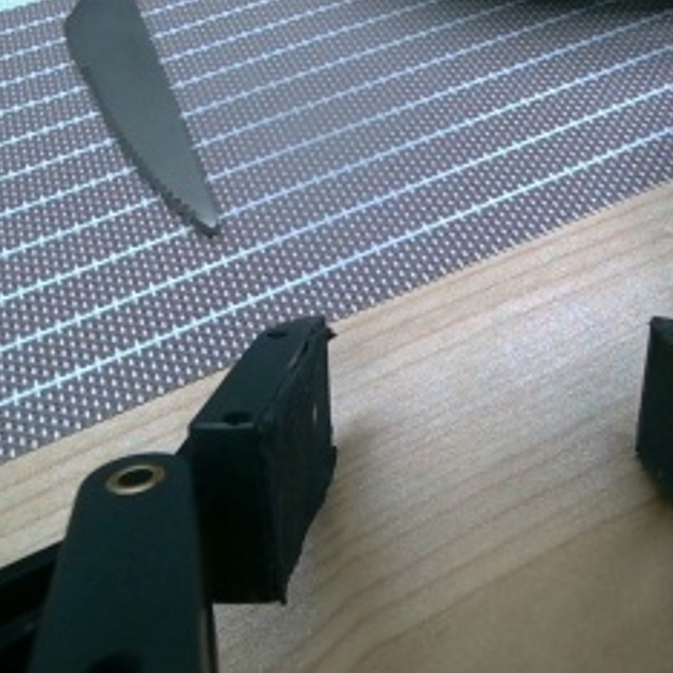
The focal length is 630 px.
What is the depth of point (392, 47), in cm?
16.7
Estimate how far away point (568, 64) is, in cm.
16.0
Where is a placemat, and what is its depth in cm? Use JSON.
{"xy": [427, 119], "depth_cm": 15.2}
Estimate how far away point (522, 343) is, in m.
0.12
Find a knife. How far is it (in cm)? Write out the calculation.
Pixel: (113, 53)
Endpoints: (110, 125), (174, 98)
Size in pixels = √((174 − 110)² + (125 − 98)²) = 69 px
Actual size ≈ 1.7 cm
Depth = focal length × actual size ÷ size in pixels = 630 × 1.7 ÷ 69 = 15.5 cm
